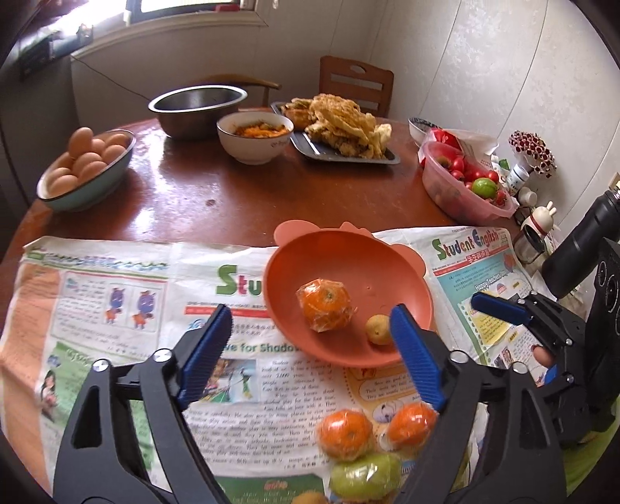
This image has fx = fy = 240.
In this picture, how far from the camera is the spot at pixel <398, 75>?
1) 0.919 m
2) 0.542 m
1
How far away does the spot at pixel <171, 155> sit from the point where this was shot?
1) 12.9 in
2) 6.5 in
1
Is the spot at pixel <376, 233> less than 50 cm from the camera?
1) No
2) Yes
2
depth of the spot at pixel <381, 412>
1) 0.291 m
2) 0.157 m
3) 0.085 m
2
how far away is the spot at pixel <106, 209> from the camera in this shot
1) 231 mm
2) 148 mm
1
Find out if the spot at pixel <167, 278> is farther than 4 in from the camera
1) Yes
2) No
1
